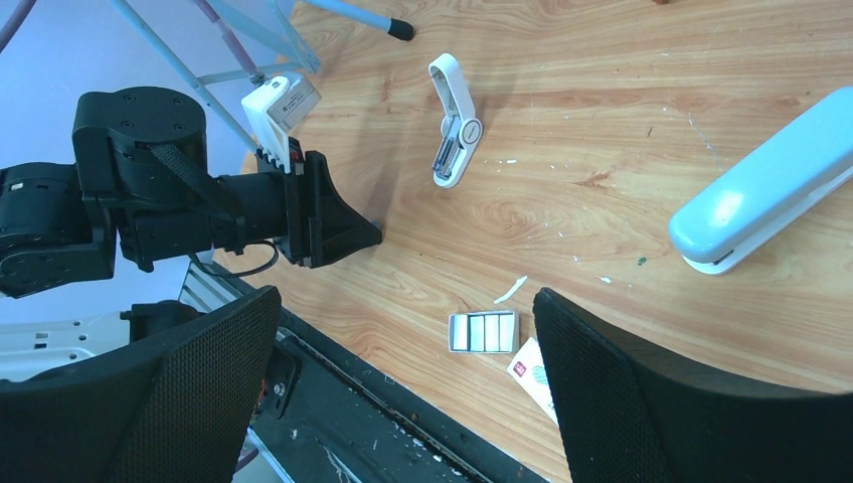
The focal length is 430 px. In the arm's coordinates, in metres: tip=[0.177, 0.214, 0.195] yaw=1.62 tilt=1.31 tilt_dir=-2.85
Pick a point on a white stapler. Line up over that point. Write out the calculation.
White stapler: pixel (798, 166)
Spot straight below the gripper: (603, 341)
Offset right in the picture ≈ 0.115 m
Offset up in the picture ≈ 0.065 m
Picture right, in the arm's axes = (cos(yaw), sin(yaw)) = (cos(1.62), sin(1.62)) = (-0.049, 0.999)
Picture up, in the arm's axes = (-sin(yaw), cos(yaw)) = (-0.999, -0.049)
Move = offset right * picture right + offset up * picture up = 0.115 * (-0.049, 0.999) + 0.065 * (-0.999, -0.049) = (-0.071, 0.112) m
Target = tip + move = (0.177, 0.214) + (-0.071, 0.112) = (0.106, 0.326) m
Length of the move = sqrt((-0.071)^2 + 0.112^2) = 0.133 m
Lined up to begin with (within 0.02 m)? 0.133 >= 0.02, so no
